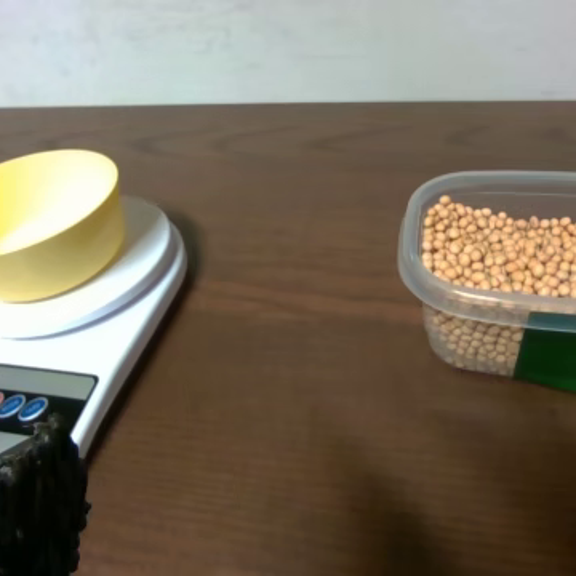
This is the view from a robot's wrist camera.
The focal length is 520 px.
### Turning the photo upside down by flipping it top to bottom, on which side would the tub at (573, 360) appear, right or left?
Right

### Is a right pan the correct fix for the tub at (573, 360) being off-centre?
Yes

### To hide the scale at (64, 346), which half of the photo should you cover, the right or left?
Left

